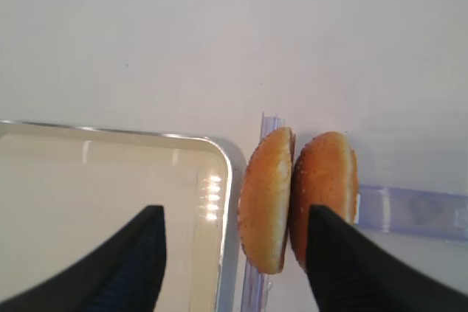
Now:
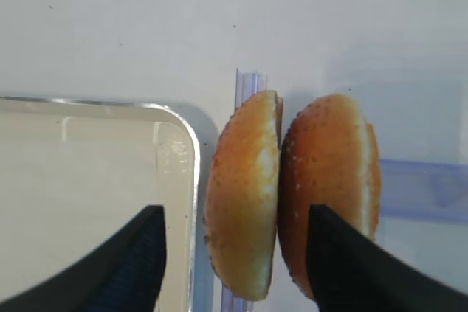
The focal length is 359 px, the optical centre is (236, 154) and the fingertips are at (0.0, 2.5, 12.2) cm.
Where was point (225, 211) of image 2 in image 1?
[255, 200]
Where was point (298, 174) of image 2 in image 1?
[304, 182]
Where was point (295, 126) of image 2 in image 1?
[303, 152]
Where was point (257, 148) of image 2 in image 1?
[277, 161]
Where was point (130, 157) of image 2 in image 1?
[176, 176]
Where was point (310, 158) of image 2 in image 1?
[312, 171]
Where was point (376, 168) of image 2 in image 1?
[355, 177]
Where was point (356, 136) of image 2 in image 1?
[343, 156]
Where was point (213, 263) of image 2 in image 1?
[243, 242]
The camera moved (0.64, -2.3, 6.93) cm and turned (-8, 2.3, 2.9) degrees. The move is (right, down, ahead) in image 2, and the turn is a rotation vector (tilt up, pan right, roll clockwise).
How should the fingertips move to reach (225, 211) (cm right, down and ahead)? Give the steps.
Same point in image 1: (255, 200)
Lens distortion: small
Corrected for the turn = (255, 200) rotated by (8, -2.3, -2.9) degrees = (241, 149)
Shift in y = 149 - 211 = -62 px
Pixels from centre = 149 - 154 = -5 px
Depth = (focal length · move down - pixels from centre · move ahead) / shift = (359 · (-2.3) - (-5) · 6.93) / (-62) = (-825.7 - (-34.65)) / (-62) = -791.05 / (-62) = 12.8 cm
Right of the camera = (x - centre x) · depth / focal length = (225 - 236) · 12.8 / 359 = -0.4 cm
Down from the camera = (y - centre y) · depth / focal length = (211 - 154) · 12.8 / 359 = 2.0 cm
Offset = (right, down, depth) - fingertips = (-0.4, 2.0, 12.8) - (0.0, 2.5, 12.2) = (-0.4, -0.5, 0.6) cm
Would the fingertips close on that exact spot? maybe
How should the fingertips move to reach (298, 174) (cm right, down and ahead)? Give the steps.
Same point in image 1: (304, 182)
Lens distortion: small
Corrected for the turn = (304, 182) rotated by (8, -2.3, -2.9) degrees = (289, 129)
Shift in y = 129 - 174 = -45 px
Pixels from centre = 129 - 154 = -25 px
Depth = (focal length · move down - pixels from centre · move ahead) / shift = (359 · (-2.3) - (-25) · 6.93) / (-45) = (-825.7 - (-173.25)) / (-45) = -652.45 / (-45) = 14.5 cm
Right of the camera = (x - centre x) · depth / focal length = (298 - 236) · 14.5 / 359 = 2.5 cm
Down from the camera = (y - centre y) · depth / focal length = (174 - 154) · 14.5 / 359 = 0.8 cm
Offset = (right, down, depth) - fingertips = (2.5, 0.8, 14.5) - (0.0, 2.5, 12.2) = (2.5, -1.7, 2.3) cm
Would the fingertips close on that exact spot? no
